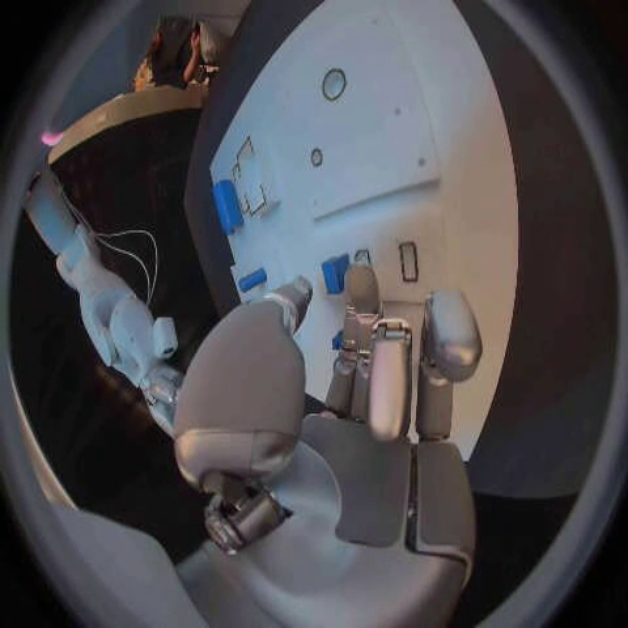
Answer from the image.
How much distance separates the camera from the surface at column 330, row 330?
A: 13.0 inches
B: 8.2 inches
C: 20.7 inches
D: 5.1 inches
B
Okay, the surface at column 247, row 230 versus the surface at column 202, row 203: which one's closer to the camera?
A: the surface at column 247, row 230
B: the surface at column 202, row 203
A
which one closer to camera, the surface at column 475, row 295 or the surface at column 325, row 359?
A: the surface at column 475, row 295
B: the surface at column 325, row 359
A
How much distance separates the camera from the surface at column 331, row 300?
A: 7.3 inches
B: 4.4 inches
A
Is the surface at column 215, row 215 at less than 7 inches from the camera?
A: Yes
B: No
B
